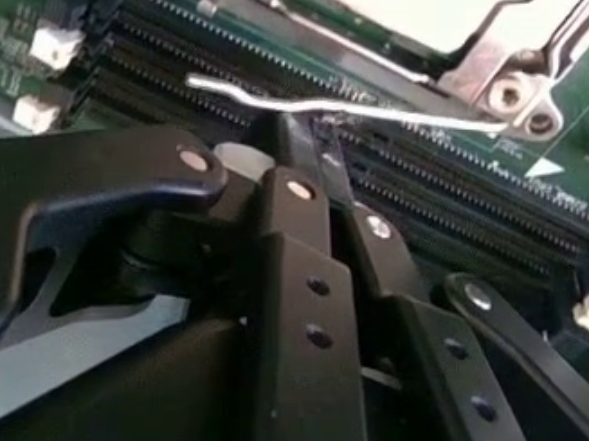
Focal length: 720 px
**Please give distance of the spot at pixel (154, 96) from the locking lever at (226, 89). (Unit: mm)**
19 millimeters

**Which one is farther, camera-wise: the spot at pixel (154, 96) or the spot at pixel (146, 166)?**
The spot at pixel (154, 96)

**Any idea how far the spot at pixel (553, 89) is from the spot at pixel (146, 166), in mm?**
99 millimeters

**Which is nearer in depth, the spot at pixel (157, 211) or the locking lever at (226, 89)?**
The spot at pixel (157, 211)

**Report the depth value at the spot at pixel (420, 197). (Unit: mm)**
183 millimeters

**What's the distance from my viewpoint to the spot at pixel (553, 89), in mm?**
161 millimeters

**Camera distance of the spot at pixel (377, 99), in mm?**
169 millimeters

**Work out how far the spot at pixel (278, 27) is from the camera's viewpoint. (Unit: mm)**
158 millimeters

